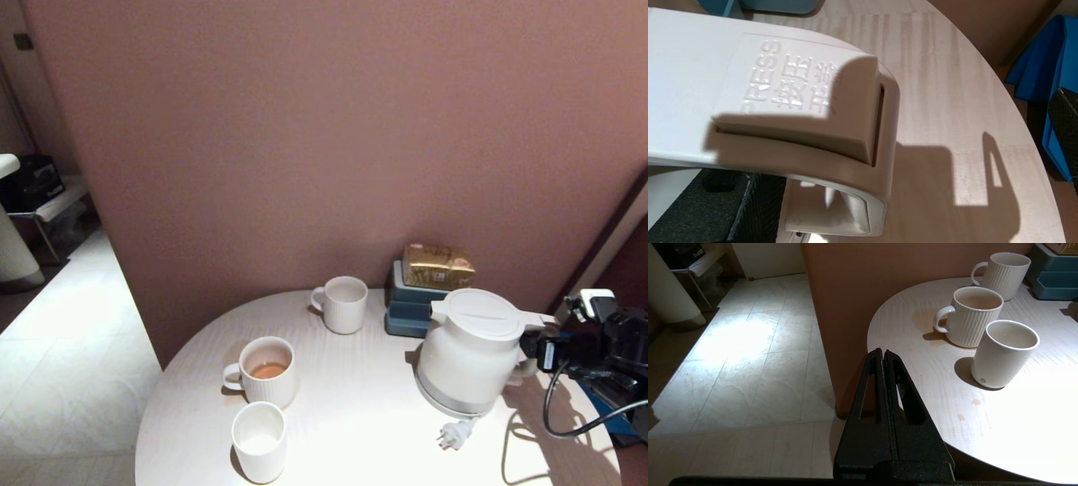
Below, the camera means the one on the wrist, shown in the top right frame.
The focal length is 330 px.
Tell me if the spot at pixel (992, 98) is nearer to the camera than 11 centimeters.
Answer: no
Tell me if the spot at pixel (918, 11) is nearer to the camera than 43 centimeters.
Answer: yes
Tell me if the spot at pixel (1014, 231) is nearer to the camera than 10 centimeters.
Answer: no
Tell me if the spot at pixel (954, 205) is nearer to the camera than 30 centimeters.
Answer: yes
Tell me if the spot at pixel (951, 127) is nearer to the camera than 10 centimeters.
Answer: no
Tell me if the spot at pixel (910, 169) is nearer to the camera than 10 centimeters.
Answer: no
